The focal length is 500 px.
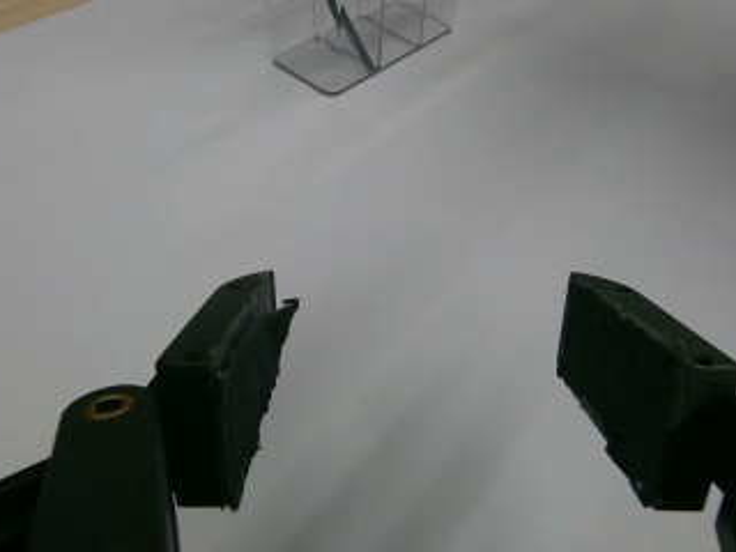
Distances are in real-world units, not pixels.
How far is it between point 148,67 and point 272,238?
0.554 ft

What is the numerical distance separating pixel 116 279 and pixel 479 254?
0.169 m

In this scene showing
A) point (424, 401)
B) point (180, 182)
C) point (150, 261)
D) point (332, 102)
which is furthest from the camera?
point (332, 102)

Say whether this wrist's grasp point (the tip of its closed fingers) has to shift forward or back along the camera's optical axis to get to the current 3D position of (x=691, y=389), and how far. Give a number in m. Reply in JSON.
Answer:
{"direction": "back", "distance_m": 0.047}

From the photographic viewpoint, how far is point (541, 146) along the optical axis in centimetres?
29.0

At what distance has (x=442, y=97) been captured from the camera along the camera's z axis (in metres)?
0.313

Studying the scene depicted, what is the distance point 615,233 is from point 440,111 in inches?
4.94

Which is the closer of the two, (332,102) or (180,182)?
(180,182)

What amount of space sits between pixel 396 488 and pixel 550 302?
0.358 feet

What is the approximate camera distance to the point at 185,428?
7.2 cm

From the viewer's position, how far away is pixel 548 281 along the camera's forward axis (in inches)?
9.19

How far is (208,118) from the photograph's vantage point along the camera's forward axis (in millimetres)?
293

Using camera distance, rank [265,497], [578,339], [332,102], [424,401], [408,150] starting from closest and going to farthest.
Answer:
[578,339] → [265,497] → [424,401] → [408,150] → [332,102]

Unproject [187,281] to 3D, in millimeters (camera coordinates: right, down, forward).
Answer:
(-81, 3, 226)

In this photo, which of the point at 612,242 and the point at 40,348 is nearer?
the point at 40,348

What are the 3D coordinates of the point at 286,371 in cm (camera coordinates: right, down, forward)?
(-3.3, 3.9, 20.3)

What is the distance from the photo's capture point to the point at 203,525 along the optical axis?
6.62 inches

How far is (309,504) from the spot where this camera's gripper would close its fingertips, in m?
0.099

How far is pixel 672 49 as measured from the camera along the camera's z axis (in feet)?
1.170

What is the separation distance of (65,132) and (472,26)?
28.0 centimetres

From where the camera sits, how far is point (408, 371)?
20.5cm

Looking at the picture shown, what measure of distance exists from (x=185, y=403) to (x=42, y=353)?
0.170 meters

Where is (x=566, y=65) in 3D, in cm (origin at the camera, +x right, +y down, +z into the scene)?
(13.7, -14.5, 34.0)

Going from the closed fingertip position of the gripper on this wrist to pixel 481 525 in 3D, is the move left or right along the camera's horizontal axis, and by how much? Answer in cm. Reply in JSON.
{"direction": "right", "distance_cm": 2.8}

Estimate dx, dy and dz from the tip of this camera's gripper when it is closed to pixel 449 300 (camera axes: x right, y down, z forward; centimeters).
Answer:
(2.5, 0.3, 11.3)

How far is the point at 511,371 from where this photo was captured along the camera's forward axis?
0.677 feet

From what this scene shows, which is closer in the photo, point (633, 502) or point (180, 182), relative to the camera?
point (633, 502)
